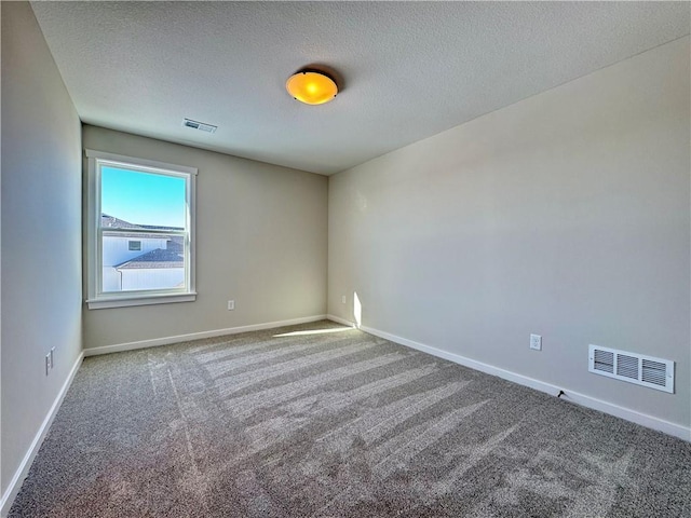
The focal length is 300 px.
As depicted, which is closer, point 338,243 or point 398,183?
point 398,183

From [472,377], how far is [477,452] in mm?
1080

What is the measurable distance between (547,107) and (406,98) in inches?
43.8

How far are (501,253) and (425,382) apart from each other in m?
1.33

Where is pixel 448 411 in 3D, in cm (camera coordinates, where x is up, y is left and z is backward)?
(-107, -72, -208)

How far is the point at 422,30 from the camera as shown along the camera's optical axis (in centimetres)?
175

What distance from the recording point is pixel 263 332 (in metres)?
4.02

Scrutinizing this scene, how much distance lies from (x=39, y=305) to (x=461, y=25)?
2.95 metres

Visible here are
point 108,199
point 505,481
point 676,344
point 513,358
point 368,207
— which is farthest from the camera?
point 368,207

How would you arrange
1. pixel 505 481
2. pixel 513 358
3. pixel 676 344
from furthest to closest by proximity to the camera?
pixel 513 358 → pixel 676 344 → pixel 505 481

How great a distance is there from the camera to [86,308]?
121 inches

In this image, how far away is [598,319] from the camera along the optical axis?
2.11 meters

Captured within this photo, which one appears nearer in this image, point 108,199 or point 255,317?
point 108,199

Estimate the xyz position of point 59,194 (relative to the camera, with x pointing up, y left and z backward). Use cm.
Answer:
(47, 208, -216)

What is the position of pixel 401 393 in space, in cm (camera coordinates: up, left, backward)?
(-106, -44, -235)

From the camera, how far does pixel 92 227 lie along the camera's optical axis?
3.07 m

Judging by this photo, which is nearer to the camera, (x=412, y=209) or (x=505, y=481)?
(x=505, y=481)

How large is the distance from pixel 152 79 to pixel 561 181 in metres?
3.20

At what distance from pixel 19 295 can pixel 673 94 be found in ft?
12.6

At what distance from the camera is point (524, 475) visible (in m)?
1.49

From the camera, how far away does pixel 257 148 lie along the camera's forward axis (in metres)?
3.65

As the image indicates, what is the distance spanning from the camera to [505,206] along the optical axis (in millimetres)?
2635

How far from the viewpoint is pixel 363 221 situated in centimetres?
420
